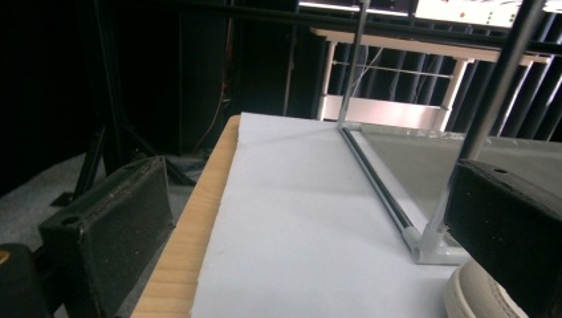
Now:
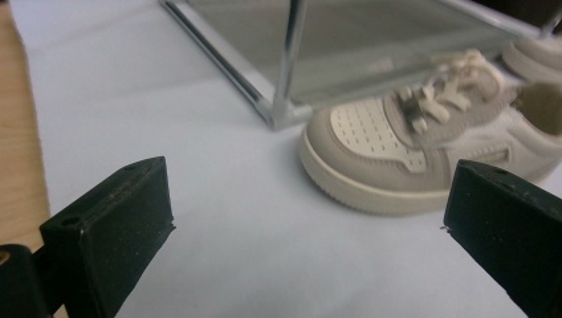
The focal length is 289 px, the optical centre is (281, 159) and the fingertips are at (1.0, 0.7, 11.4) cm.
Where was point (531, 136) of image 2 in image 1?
out of view
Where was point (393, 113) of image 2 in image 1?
out of view
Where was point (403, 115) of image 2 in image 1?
out of view
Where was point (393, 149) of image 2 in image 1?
out of view
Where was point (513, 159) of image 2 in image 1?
out of view
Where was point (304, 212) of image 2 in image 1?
out of view
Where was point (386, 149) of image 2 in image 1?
out of view
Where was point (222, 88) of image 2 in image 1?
[373, 206]
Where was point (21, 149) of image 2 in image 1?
[206, 207]
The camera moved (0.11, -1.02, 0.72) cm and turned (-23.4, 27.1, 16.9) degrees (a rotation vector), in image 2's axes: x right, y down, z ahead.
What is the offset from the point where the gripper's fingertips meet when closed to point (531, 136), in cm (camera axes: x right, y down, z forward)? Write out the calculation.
Same point in image 1: out of view, so can't triangulate
Depth by eye ≈ 15.1 cm
Right of the camera ≈ 13.3 cm
Down from the camera ≈ -1.2 cm
Offset = (right, down, depth) - fingertips = (13.3, -1.2, 15.1) - (1.0, 0.7, 11.4) = (12.3, -1.9, 3.7) cm
Would the fingertips close on that exact spot? no
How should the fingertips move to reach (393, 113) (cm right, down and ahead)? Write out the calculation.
Same point in image 1: out of view, so can't triangulate
Depth by eye ≈ 16.7 cm
Right of the camera = (x - centre x) * depth / focal length = (393 - 281) * 16.7 / 289 = 6.5 cm
Down from the camera = (y - centre y) * depth / focal length = (113 - 159) * 16.7 / 289 = -2.7 cm
Offset = (right, down, depth) - fingertips = (6.5, -2.7, 16.7) - (1.0, 0.7, 11.4) = (5.5, -3.4, 5.3) cm
Would the fingertips close on that exact spot? no
